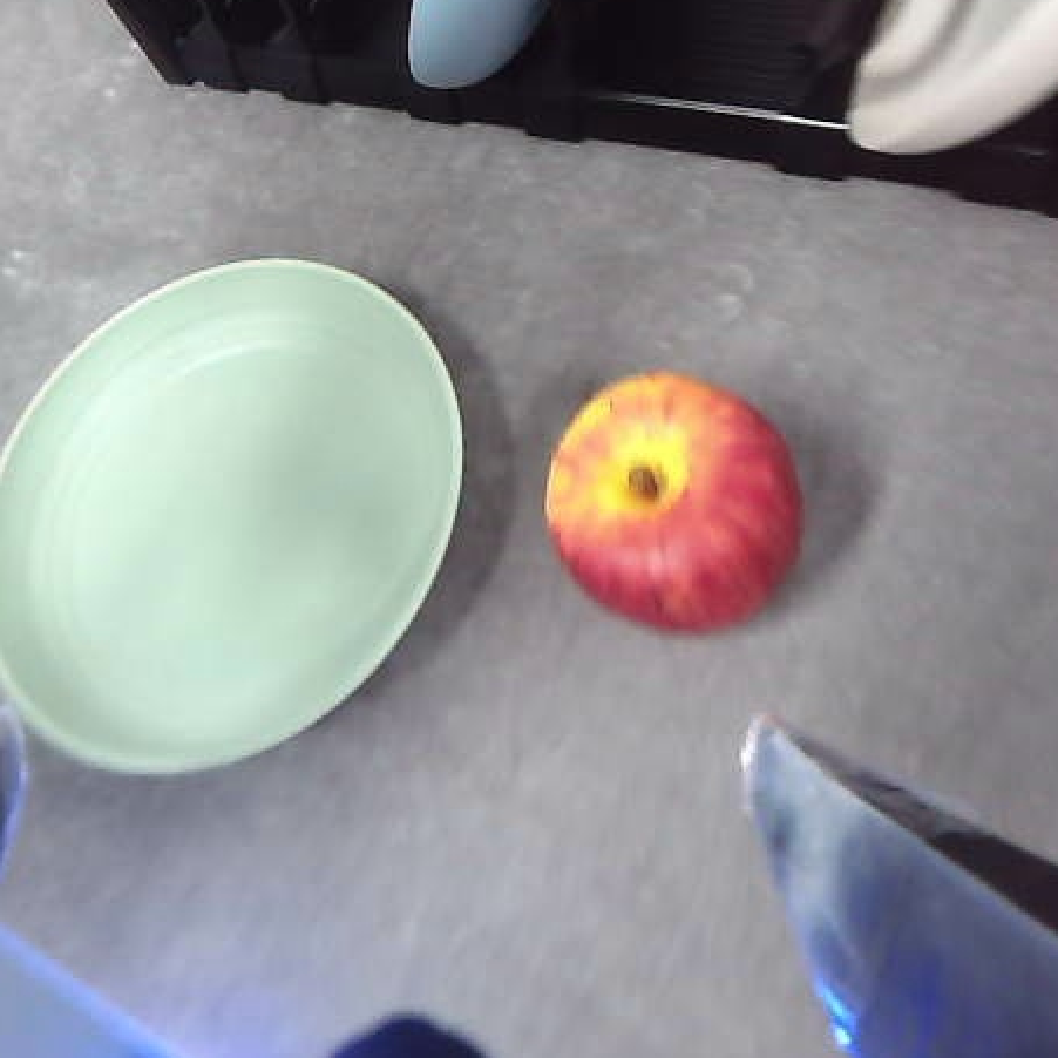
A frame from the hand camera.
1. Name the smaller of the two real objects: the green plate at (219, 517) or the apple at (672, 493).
The apple
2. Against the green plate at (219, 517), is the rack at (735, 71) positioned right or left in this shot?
Right
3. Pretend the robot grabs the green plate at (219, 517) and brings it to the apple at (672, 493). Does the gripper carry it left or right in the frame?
Right
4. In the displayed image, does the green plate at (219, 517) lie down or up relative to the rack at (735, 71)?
Down
